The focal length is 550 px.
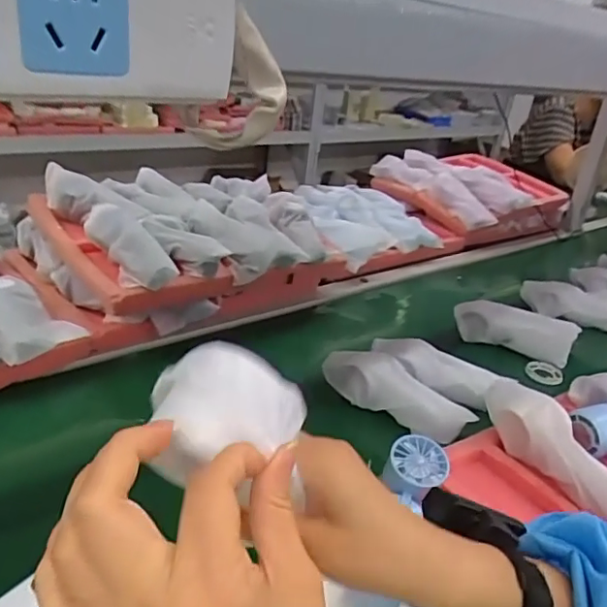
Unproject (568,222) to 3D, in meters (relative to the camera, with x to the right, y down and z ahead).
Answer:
(0.716, -0.219, 1.490)

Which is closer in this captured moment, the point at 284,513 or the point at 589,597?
the point at 284,513

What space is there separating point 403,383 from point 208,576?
52.0 cm

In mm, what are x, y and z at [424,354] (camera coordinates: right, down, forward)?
(159, 67, 725)

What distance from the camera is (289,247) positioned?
860mm

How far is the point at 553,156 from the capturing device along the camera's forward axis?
1.893 m

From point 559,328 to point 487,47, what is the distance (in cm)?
47.6

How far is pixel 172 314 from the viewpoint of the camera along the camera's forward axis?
0.762 metres

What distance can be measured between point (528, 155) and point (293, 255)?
1.516 meters

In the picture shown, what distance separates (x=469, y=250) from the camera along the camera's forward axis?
4.136 feet

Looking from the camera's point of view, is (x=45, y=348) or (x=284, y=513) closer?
(x=284, y=513)

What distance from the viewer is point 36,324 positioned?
679 millimetres

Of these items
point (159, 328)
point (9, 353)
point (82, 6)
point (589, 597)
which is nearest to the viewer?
point (82, 6)

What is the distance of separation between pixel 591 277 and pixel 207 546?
1076mm

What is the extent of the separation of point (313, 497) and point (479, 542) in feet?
0.402

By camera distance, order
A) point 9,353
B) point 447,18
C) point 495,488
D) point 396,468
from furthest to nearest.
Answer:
point 9,353
point 495,488
point 396,468
point 447,18

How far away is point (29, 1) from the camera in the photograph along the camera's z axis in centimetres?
16.4

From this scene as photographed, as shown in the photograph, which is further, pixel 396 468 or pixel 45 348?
pixel 45 348

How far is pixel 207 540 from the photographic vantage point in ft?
0.636

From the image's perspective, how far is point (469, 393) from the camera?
2.297 feet

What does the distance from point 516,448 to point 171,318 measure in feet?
1.530

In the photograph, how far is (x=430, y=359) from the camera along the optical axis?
28.44 inches

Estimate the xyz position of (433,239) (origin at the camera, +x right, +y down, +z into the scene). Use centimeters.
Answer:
(27.6, -13.7, 116.8)
